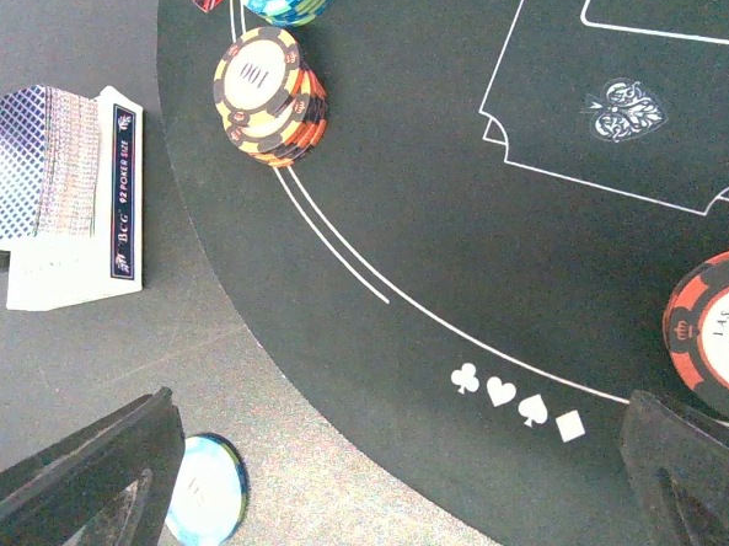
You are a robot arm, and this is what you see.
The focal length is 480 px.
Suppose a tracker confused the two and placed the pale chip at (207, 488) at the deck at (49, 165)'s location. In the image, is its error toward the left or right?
Left.
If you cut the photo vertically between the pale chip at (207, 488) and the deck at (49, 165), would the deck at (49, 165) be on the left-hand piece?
Yes.
